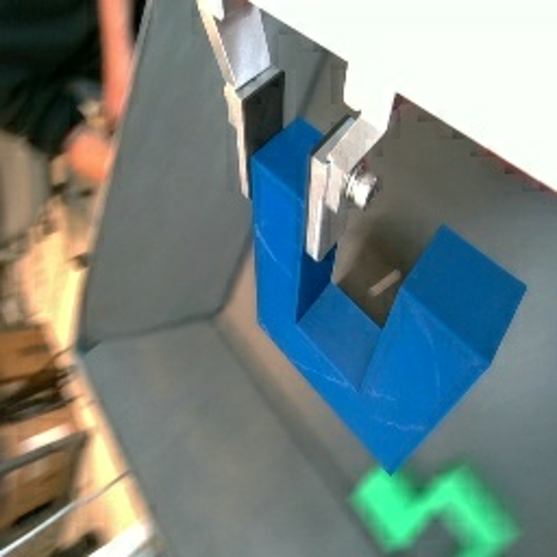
(1) Compare the surface at 386,296 with the surface at 133,159: which one is closer to the camera?
A. the surface at 386,296 B. the surface at 133,159
Solution: A. the surface at 386,296
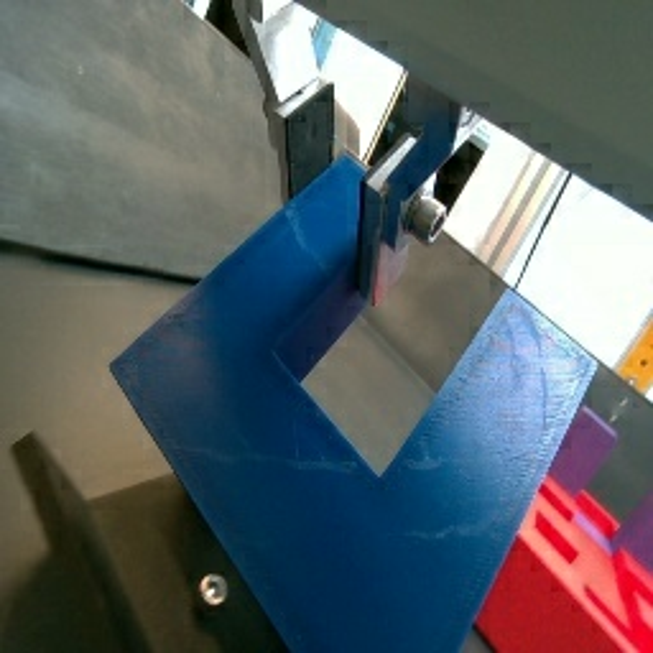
(2) Compare the surface at 207,212 with the surface at 279,600: which one is closer to the camera?
A. the surface at 279,600 B. the surface at 207,212
Solution: A. the surface at 279,600
